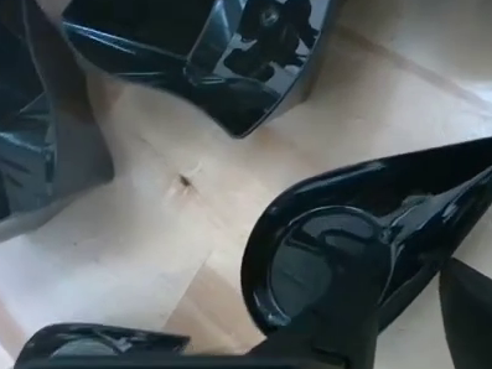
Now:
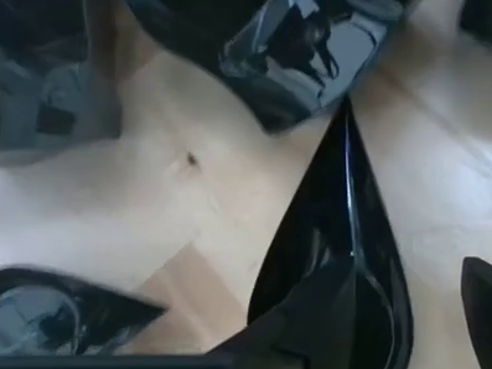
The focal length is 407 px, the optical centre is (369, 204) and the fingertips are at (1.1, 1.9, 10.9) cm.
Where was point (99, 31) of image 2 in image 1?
[60, 82]
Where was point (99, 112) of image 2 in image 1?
[86, 158]
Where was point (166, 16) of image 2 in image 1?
[114, 45]
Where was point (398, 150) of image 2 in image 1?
[386, 116]
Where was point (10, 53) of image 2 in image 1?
[0, 125]
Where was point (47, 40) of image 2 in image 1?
[27, 102]
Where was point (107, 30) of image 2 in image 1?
[74, 77]
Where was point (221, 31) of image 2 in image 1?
[180, 44]
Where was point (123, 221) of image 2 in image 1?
[137, 258]
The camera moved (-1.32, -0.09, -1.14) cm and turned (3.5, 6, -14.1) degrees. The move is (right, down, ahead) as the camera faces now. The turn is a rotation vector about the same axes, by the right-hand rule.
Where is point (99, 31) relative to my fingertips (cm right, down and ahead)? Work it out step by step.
In image 1: (60, 82)
Lens distortion: small
With the camera's turn undone = (60, 82) rotated by (-3.5, -6, 14.1) degrees = (36, 18)
Shift in x = 36 - 99 = -63 px
Pixels from centre = 36 - 369 = -333 px
Depth = (focal length * move right - pixels from centre * move ahead) / shift = (407 * (-1.32) - (-333) * (-1.14)) / (-63) = (-537.24 - 379.62) / (-63) = -916.86 / (-63) = 14.6 cm
Right of the camera = (x - centre x) * depth / focal length = (99 - 369) * 14.6 / 407 = -9.7 cm
Down from the camera = (y - centre y) * depth / focal length = (31 - 204) * 14.6 / 407 = -6.2 cm
From the fingertips = (right, down, depth) - fingertips = (-9.7, -6.2, 14.6) - (1.1, 1.9, 10.9) = (-10.8, -8.1, 3.7) cm
Between the fingers? no
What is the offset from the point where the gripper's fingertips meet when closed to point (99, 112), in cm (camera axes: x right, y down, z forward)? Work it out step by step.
In image 1: (86, 158)
Lens distortion: small
With the camera's turn undone = (86, 158) rotated by (-3.5, -6, 14.1) degrees = (40, 102)
Shift in x = 40 - 99 = -59 px
Pixels from centre = 40 - 369 = -329 px
Depth = (focal length * move right - pixels from centre * move ahead) / shift = (407 * (-1.32) - (-329) * (-1.14)) / (-59) = (-537.24 - 375.06) / (-59) = -912.3 / (-59) = 15.5 cm
Right of the camera: about -10.4 cm
Down from the camera: about -3.6 cm
From the fingertips = (right, down, depth) - fingertips = (-10.4, -3.6, 15.5) - (1.1, 1.9, 10.9) = (-11.5, -5.5, 4.6) cm
Between the fingers? no
